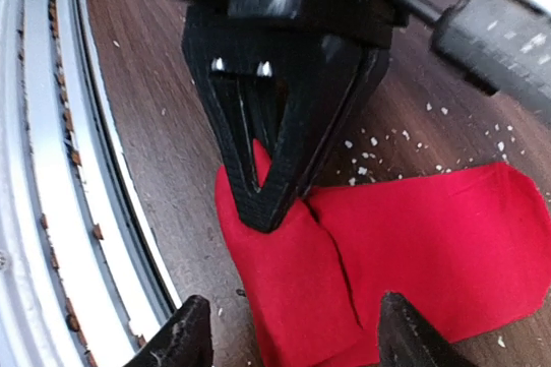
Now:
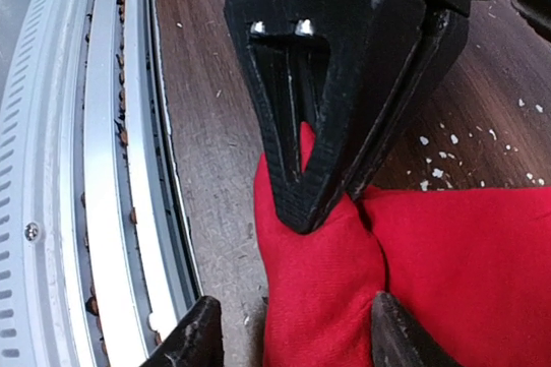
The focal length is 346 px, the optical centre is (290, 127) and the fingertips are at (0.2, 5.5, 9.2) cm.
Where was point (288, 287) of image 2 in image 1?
[269, 278]
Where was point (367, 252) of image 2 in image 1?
[322, 241]
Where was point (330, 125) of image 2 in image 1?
[288, 146]
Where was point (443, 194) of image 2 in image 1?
[374, 187]
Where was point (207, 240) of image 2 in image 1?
[173, 246]
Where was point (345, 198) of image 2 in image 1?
[297, 200]
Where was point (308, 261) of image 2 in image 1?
[279, 255]
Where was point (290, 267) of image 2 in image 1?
[265, 262]
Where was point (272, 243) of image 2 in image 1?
[242, 243]
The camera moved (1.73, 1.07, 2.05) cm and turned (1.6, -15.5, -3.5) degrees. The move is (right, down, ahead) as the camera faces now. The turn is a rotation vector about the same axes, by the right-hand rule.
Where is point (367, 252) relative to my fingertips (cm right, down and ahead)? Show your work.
In image 1: (322, 241)
Lens distortion: too large to triangulate
Depth ~ 10.0 cm
Right of the camera ~ 2.4 cm
Down from the camera ~ 3.8 cm
From the fingertips = (right, down, depth) - fingertips = (2.4, 3.8, 10.0) - (0.2, 5.5, 9.2) = (2.2, -1.7, 0.8) cm
Between the fingers? maybe
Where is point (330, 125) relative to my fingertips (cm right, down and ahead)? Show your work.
In image 1: (288, 146)
Lens distortion: small
Corrected for the turn = (288, 146) rotated by (-1.6, 15.5, 3.5) degrees = (382, 159)
Disparity in x = 382 - 330 = 52 px
Pixels from centre = 382 - 290 = 92 px
Depth = (focal length * move right - pixels from centre * move ahead) / disparity = (346 * 1.73 - 92 * 2.05) / 52 = (598.58 - 188.6) / 52 = 409.98 / 52 = 7.9 cm
Right of the camera = (x - centre x) * depth / focal length = (330 - 290) * 7.9 / 346 = 0.9 cm
Down from the camera = (y - centre y) * depth / focal length = (125 - 127) * 7.9 / 346 = 0.0 cm
From the fingertips = (right, down, depth) - fingertips = (0.9, 0.0, 7.9) - (0.2, 5.5, 9.2) = (0.7, -5.5, -1.3) cm
Between the fingers? no
